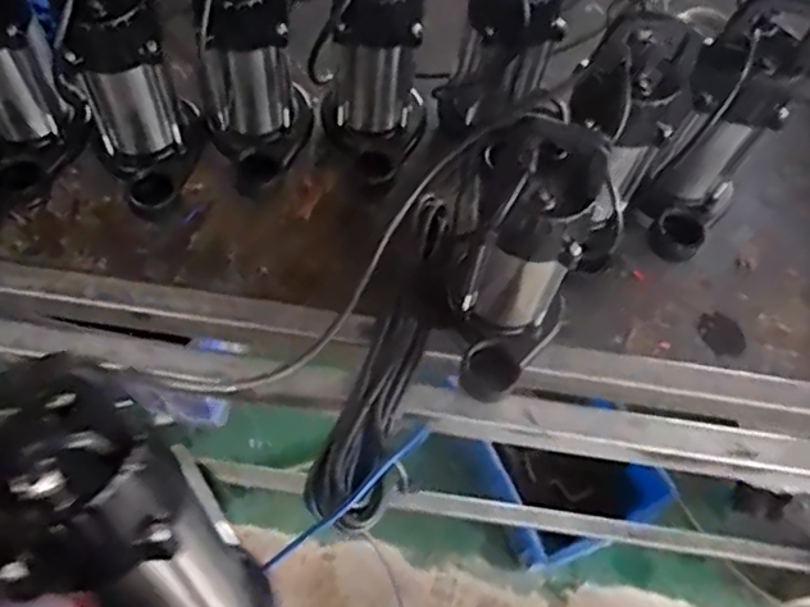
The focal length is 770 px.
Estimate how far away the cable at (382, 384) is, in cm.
77.3
